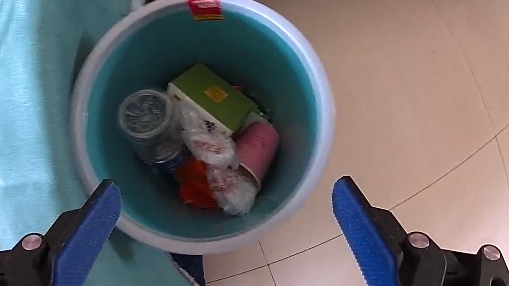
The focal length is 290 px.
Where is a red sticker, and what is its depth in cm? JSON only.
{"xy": [205, 5], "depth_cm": 26.7}
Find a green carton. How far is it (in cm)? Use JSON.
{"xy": [211, 97], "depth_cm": 34.5}
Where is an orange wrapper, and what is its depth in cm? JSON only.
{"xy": [195, 185], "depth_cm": 37.2}
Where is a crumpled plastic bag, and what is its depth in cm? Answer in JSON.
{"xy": [217, 155], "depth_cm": 28.7}
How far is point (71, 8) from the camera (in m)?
0.245
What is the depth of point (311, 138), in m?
0.243
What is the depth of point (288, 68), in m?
0.276
